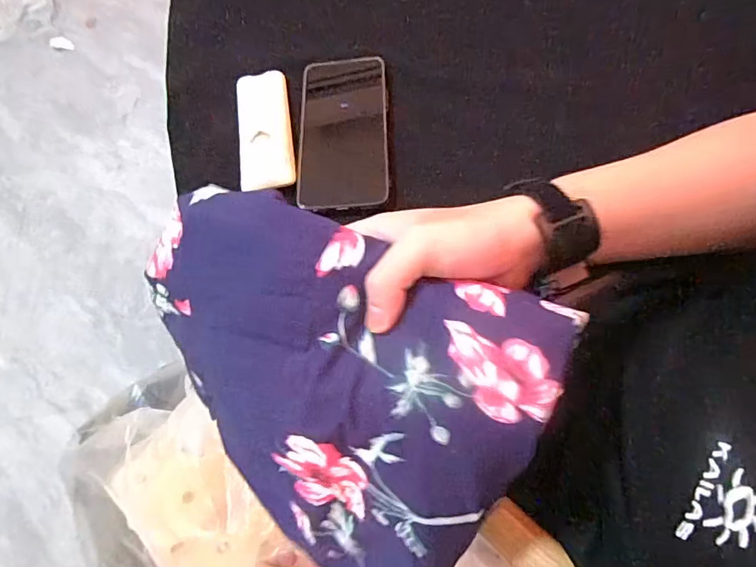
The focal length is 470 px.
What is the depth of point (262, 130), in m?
0.41
